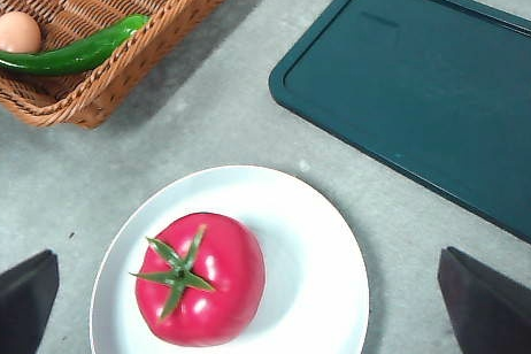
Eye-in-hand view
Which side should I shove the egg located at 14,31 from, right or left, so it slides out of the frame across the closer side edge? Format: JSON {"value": "right"}
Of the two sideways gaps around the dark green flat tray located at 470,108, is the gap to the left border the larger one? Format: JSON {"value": "yes"}
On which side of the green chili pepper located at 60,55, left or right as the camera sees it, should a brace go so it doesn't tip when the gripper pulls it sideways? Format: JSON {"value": "right"}
